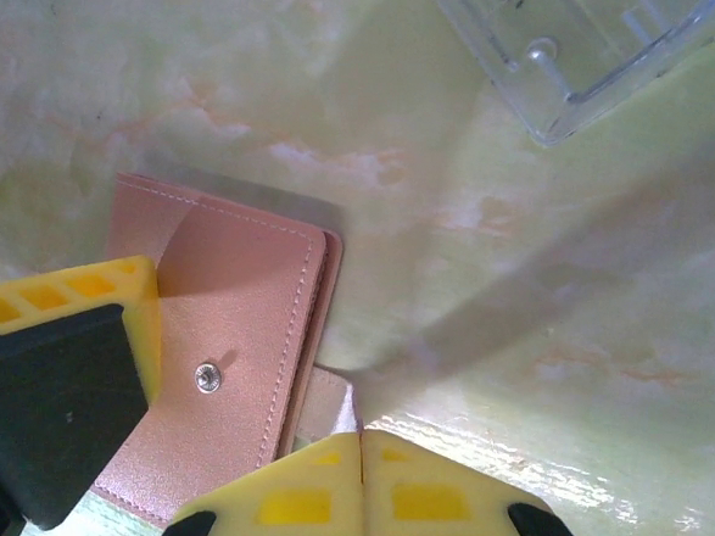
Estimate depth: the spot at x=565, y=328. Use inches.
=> 4.6 inches
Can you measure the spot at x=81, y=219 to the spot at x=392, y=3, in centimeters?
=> 13.0 centimeters
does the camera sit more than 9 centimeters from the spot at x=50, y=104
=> yes
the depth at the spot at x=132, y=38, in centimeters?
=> 15.4 centimeters
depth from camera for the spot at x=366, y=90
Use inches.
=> 5.1 inches
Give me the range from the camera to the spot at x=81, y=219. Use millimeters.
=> 171 millimeters
